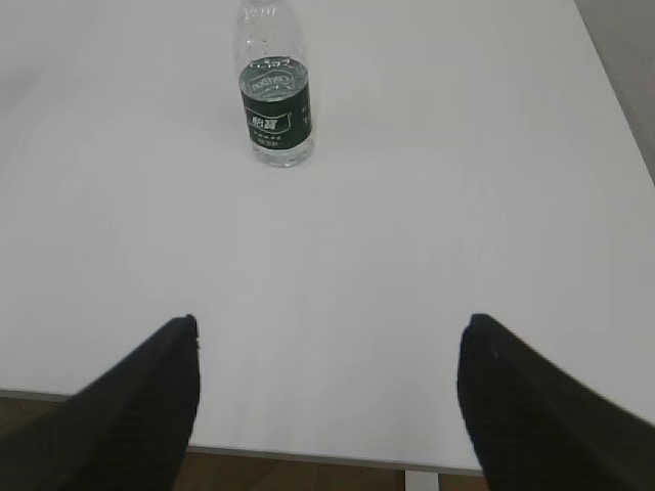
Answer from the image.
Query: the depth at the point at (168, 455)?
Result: I'd estimate 99 mm.
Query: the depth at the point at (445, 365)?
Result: I'd estimate 345 mm.
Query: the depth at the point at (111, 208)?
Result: I'd estimate 426 mm.
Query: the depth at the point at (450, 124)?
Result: I'd estimate 496 mm.
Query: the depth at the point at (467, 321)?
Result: I'd estimate 366 mm.
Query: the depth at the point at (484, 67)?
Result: I'd estimate 552 mm.
